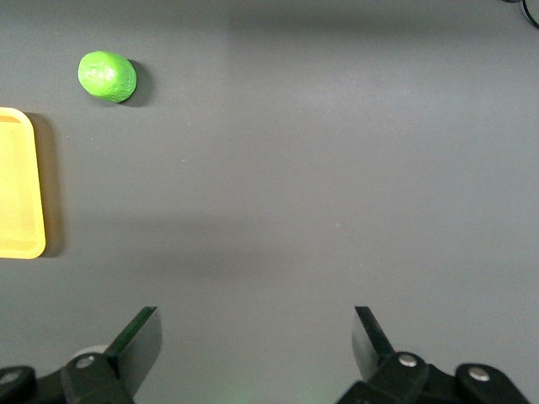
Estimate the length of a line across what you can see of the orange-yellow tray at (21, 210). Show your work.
Actual span ≈ 25.3 cm
Opposite edges: (22, 114), (22, 257)
Span in pixels = 257 - 114 = 143 px
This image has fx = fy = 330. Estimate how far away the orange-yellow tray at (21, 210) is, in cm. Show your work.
Depth = focal length * actual span / span in pixels = 330 * 25.3 / 143 = 58.4 cm
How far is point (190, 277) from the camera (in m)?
0.606
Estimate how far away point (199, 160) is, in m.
0.558
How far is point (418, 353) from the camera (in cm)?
62.4
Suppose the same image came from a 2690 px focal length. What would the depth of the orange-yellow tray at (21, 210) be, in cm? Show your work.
Depth = focal length * actual span / span in pixels = 2690 * 25.3 / 143 = 475.9 cm
